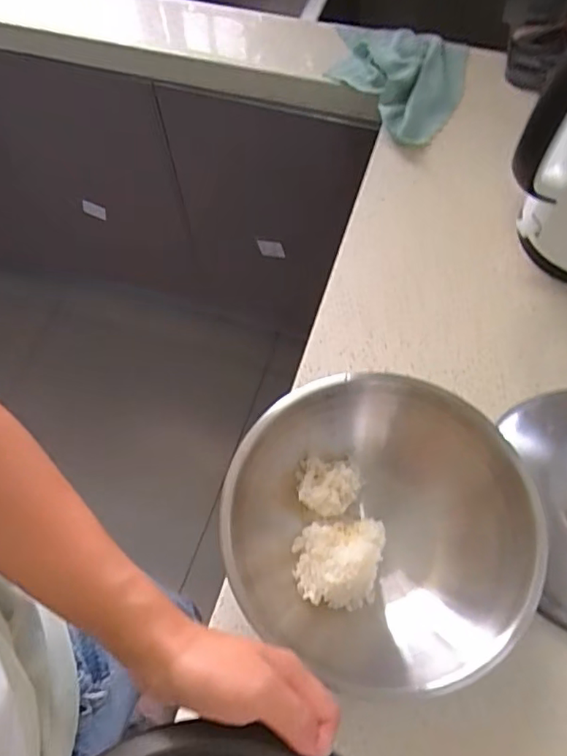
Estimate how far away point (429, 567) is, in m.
0.381
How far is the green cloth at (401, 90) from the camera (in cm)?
69.9
